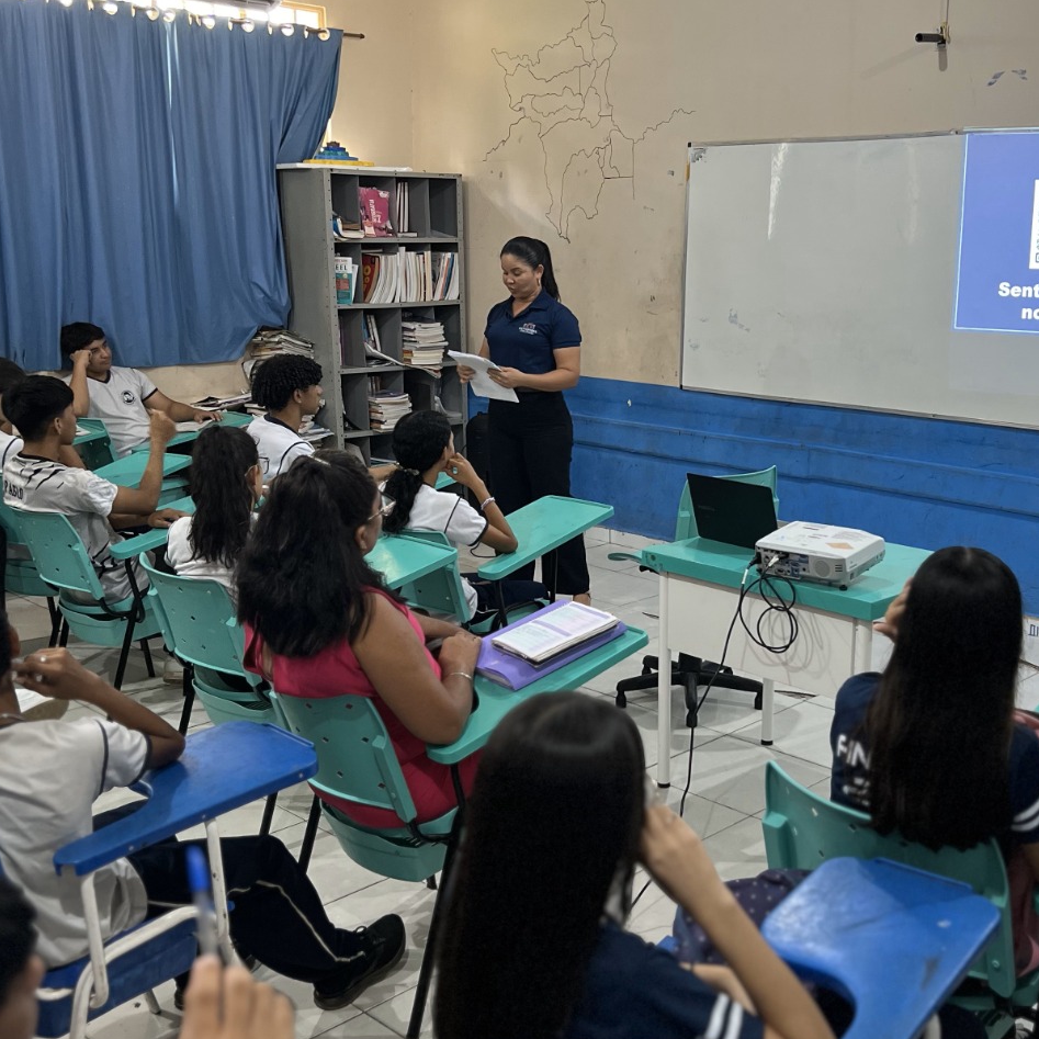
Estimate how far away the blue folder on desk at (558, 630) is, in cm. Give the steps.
Endpoints: (480, 675), (601, 611)
Physical size ≈ 27.7 cm
Size in the image = sqrt((601 - 480)^2 + (675 - 611)^2) = 137 px
Focal length ≈ 1210 px
Depth = focal length * physical size / size in the image = 1210 * 27.7 / 137 = 244.6 cm
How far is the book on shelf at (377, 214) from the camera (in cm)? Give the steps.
Endpoints: (373, 186), (377, 236)
Physical size ≈ 27.3 cm
Size in the image = sqrt((377 - 373)^2 + (236 - 186)^2) = 50 px
Depth = focal length * physical size / size in the image = 1210 * 27.3 / 50 = 660.7 cm
